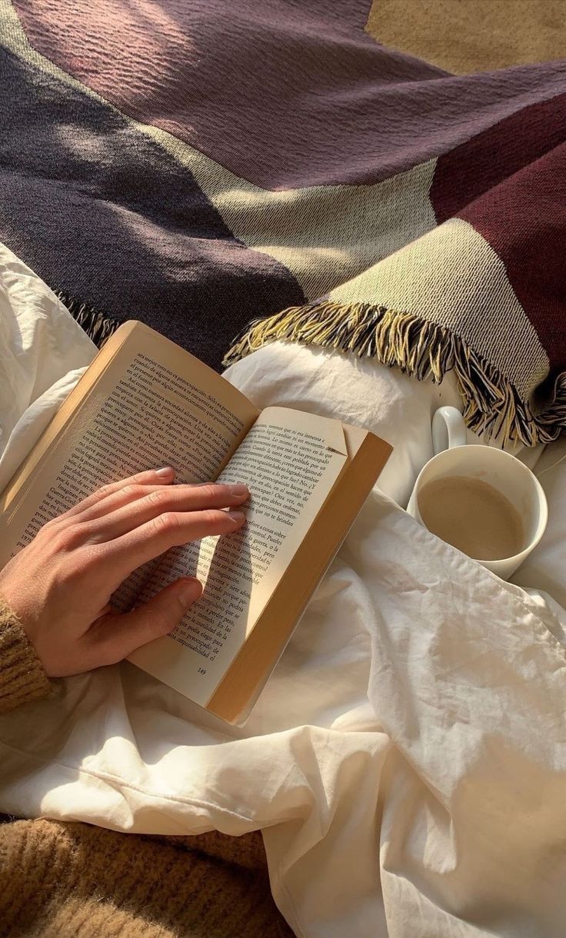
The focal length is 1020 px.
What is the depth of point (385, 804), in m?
0.552
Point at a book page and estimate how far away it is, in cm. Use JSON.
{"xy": [245, 553], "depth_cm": 58.7}
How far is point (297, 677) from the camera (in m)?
0.588
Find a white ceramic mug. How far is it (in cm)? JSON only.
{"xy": [488, 473], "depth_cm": 63.4}
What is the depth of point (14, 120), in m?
0.808
